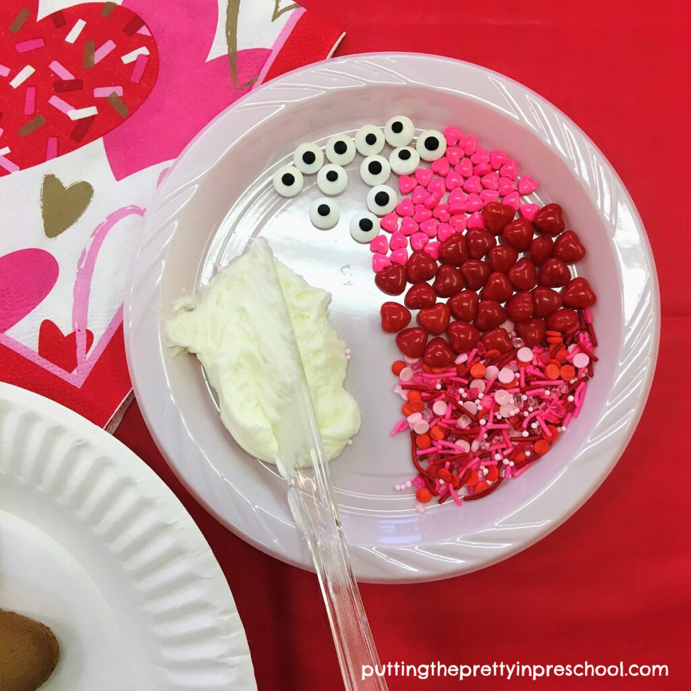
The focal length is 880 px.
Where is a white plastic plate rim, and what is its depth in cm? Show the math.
Pixel: (626, 264)
Opposite edges: (145, 219), (642, 401)
Size in pixels = √((642 - 145)² + (401 - 219)²) = 529 px
Actual size ≈ 17.7 cm
Depth = focal length × actual size / size in pixels = 880 × 17.7 / 529 = 29.4 cm
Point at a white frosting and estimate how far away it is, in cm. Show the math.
Pixel: (265, 352)
Opposite edges: (218, 274), (332, 456)
Size in pixels = √((332 - 218)² + (456 - 274)²) = 215 px
Actual size ≈ 7.2 cm
Depth = focal length × actual size / size in pixels = 880 × 7.2 / 215 = 29.5 cm
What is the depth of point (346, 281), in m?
0.318
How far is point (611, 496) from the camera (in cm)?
32.4
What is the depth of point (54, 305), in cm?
31.2
